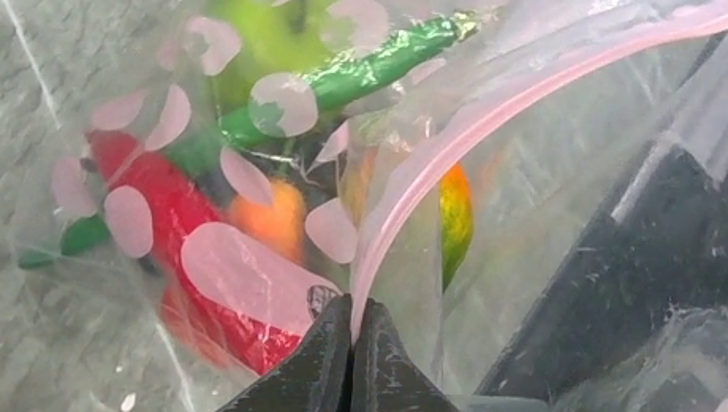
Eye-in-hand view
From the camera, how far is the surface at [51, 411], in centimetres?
It's 29 centimetres away.
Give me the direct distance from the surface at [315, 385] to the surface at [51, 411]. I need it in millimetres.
I get 245 millimetres.
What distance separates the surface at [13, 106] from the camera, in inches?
Roughly 13 inches from the viewpoint.
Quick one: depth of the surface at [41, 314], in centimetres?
Its depth is about 30 centimetres.
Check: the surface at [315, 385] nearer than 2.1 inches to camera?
no
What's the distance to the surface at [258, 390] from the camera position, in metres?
0.09 metres, roughly.
